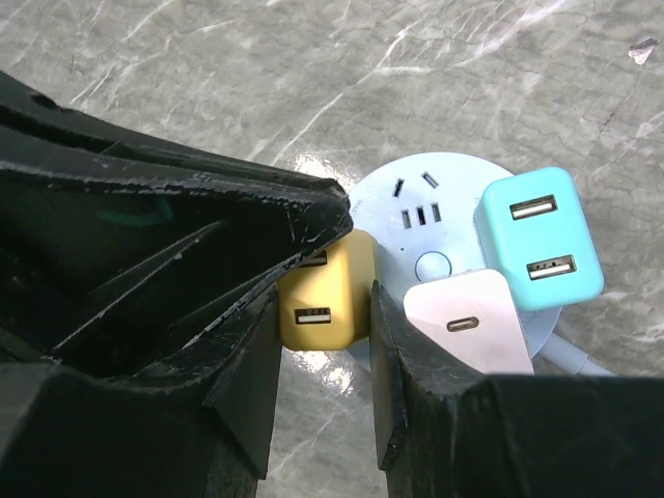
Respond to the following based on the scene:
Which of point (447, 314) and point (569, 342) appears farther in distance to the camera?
point (569, 342)

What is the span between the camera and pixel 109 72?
0.239 metres

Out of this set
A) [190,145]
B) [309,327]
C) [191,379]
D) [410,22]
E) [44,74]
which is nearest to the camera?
[191,379]

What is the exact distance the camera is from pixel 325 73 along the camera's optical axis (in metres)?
0.203

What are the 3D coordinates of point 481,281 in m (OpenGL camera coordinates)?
(0.033, -0.008, -0.095)

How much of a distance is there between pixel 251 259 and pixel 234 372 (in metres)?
0.029

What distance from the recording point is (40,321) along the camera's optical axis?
0.085 meters

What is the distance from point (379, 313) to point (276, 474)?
124 mm

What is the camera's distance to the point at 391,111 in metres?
0.192

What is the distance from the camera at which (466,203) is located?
0.550ft

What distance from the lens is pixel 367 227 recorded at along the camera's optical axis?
176 millimetres

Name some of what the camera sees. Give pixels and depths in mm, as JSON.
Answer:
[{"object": "round socket hub", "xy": [436, 192], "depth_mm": 173}, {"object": "white charger", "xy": [467, 316], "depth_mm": 95}, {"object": "yellow plug", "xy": [322, 296], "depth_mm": 125}]

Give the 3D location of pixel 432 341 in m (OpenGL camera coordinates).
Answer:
(0.021, -0.022, -0.094)

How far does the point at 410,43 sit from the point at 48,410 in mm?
201

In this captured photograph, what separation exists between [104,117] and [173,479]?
236 mm

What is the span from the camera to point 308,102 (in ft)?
0.669

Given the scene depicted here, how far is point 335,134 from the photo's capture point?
7.82 inches

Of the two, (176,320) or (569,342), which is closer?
(176,320)
